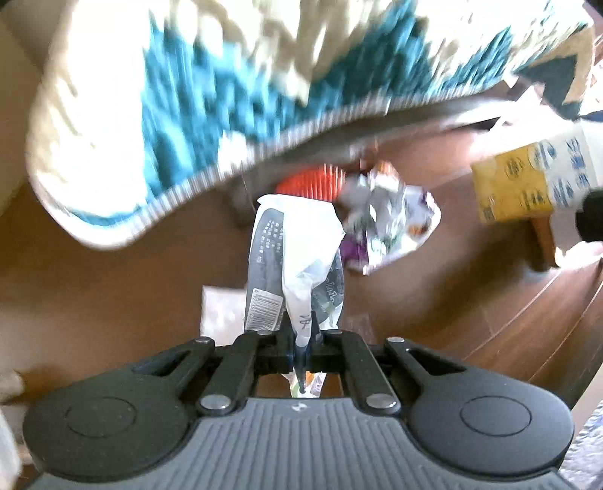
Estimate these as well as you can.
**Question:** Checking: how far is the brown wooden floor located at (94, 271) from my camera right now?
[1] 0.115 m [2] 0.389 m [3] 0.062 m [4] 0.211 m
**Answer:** [2] 0.389 m

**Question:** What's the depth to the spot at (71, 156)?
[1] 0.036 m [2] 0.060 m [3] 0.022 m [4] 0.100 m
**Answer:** [4] 0.100 m

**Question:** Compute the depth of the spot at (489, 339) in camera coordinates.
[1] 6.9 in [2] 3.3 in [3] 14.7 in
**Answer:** [3] 14.7 in

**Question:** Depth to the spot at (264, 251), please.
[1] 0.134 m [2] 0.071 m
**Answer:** [1] 0.134 m

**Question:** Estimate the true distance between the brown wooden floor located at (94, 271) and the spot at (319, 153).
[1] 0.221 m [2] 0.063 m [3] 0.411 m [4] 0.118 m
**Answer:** [3] 0.411 m

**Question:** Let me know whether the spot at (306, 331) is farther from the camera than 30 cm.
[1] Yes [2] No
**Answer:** [2] No

